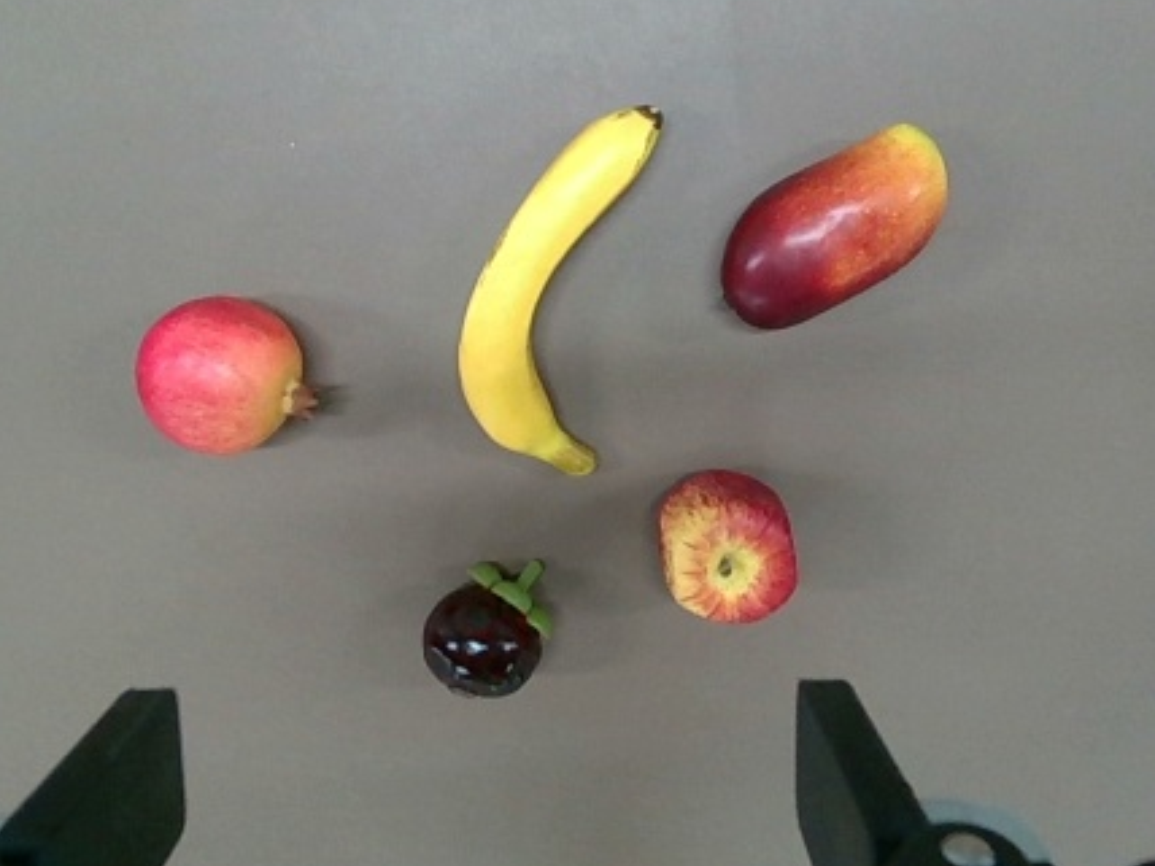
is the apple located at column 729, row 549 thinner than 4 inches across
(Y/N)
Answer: Y.
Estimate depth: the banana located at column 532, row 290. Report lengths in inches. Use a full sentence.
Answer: The distance between the lens and the banana located at column 532, row 290 is 20.1 inches.
